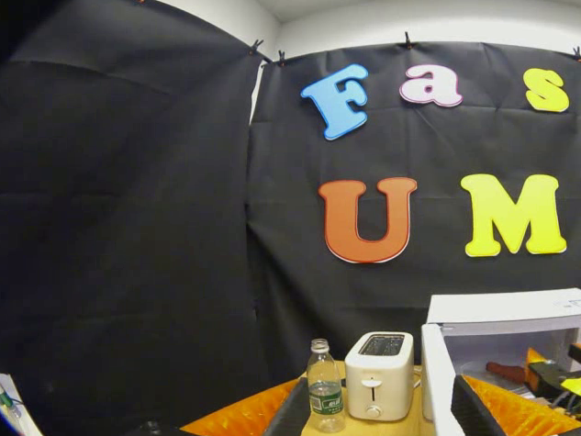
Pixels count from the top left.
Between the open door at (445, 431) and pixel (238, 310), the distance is 786 mm.
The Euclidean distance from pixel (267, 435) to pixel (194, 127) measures 920 mm.
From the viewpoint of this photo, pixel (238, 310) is 858 mm away.
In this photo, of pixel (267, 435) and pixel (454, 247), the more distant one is pixel (454, 247).
